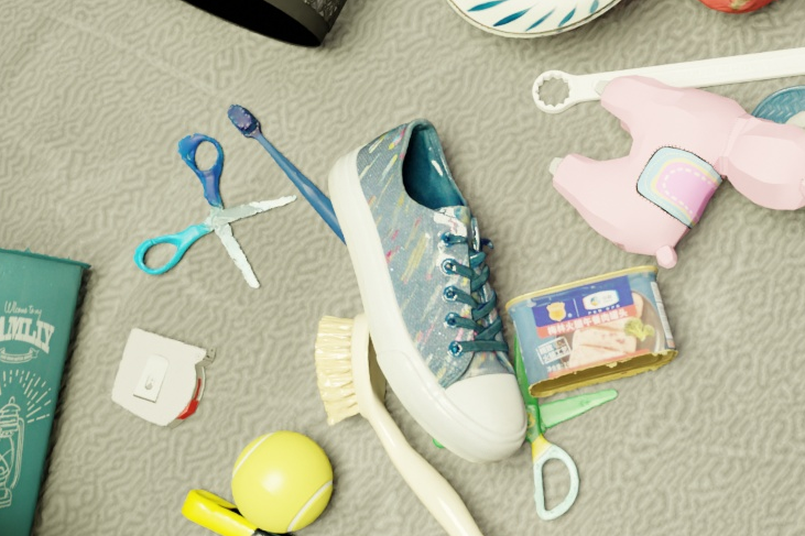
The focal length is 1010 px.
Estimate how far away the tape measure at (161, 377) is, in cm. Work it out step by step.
Edges: (117, 367), (201, 393)
Physical size across the line of sight ~ 6.1 cm
Size in pixels = sqrt((201 - 117)**2 + (393 - 367)**2) = 88 px
Depth = focal length * physical size / size in pixels = 1010 * 6.1 / 88 = 70.0 cm
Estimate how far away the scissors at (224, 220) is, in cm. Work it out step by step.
Edges: (209, 136), (153, 275)
Physical size across the line of sight ~ 10.9 cm
Size in pixels = sqrt((209 - 153)**2 + (275 - 136)**2) = 150 px
Depth = focal length * physical size / size in pixels = 1010 * 10.9 / 150 = 73.4 cm
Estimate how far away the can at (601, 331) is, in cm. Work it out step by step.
Edges: (515, 344), (664, 305)
Physical size across the line of sight ~ 9.8 cm
Size in pixels = sqrt((664 - 515)**2 + (344 - 305)**2) = 154 px
Depth = focal length * physical size / size in pixels = 1010 * 9.8 / 154 = 64.3 cm
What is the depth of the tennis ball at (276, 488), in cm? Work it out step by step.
Edges: (231, 480), (334, 480)
Physical size across the line of sight ~ 6.7 cm
Size in pixels = 334 - 231 = 103 px
Depth = focal length * physical size / size in pixels = 1010 * 6.7 / 103 = 65.7 cm
